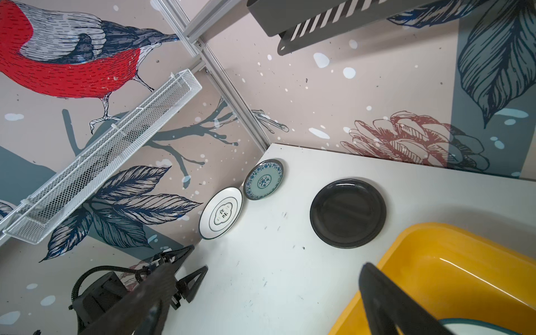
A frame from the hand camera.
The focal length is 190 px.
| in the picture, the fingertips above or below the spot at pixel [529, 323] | Above |
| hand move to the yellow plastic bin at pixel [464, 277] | Right: 27.2 centimeters, down: 15.7 centimeters, forward: 10.7 centimeters |
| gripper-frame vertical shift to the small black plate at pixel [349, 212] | Down: 17.5 centimeters |
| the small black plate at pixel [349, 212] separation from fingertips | 35.5 centimeters |
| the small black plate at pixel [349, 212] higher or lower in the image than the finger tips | Higher |
